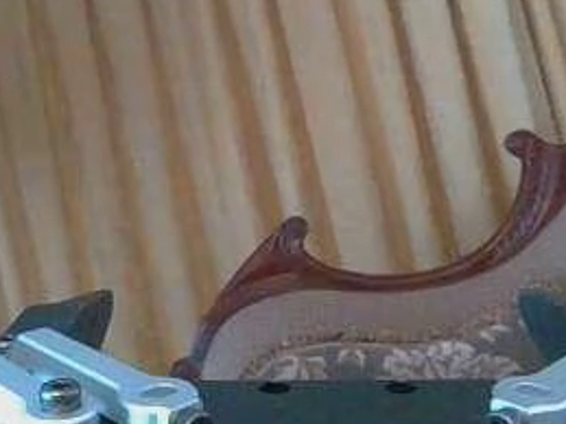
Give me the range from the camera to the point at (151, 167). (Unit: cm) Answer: ~246.4 cm.
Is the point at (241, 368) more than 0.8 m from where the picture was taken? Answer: Yep.
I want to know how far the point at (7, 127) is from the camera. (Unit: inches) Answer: ~96.5 in.
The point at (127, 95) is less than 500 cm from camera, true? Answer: Yep.
